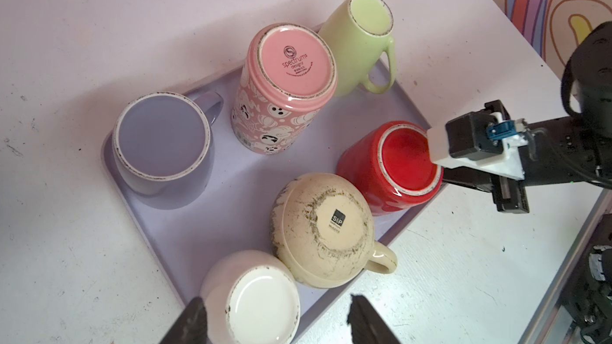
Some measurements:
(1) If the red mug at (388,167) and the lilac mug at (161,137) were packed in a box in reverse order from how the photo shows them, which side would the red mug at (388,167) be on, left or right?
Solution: Left
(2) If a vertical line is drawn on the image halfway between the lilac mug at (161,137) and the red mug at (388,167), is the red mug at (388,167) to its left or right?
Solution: Right
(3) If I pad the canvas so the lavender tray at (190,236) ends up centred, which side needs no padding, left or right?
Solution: Right
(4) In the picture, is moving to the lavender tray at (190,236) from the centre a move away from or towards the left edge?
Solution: Towards
